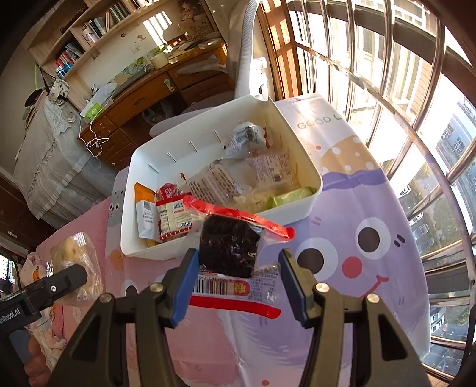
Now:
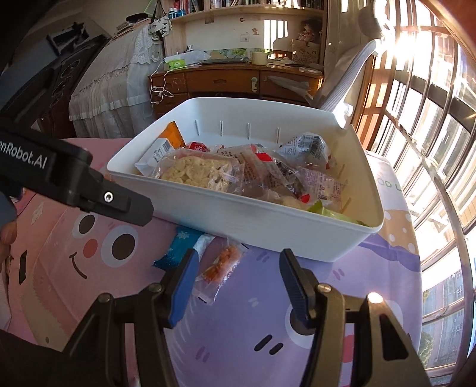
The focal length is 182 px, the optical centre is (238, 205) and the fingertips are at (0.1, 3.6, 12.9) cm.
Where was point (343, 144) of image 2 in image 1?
[271, 114]
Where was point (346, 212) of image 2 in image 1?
[299, 176]
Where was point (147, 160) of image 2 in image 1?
[144, 226]
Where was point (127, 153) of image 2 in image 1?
[126, 231]
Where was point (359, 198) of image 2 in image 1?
[301, 162]
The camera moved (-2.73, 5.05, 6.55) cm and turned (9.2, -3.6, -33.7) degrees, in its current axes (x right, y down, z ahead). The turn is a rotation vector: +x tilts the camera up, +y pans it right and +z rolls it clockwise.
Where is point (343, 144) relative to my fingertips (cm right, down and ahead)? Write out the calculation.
Match in image 1: (271, 114)
Lens distortion: too large to triangulate
Estimated depth ≈ 26.4 cm
Right of the camera ≈ 18.1 cm
Down from the camera ≈ -10.5 cm
Offset = (right, down, depth) - fingertips = (18.1, -10.5, 26.4) - (0.1, 3.6, 12.9) = (18.0, -14.1, 13.5) cm
Between the fingers? no
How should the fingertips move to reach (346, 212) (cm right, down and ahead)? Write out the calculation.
Match in image 1: (299, 176)
Lens distortion: too large to triangulate
Estimated depth ≈ 20.5 cm
Right of the camera ≈ 13.9 cm
Down from the camera ≈ 0.9 cm
Offset = (right, down, depth) - fingertips = (13.9, 0.9, 20.5) - (0.1, 3.6, 12.9) = (13.8, -2.7, 7.6) cm
Between the fingers? no
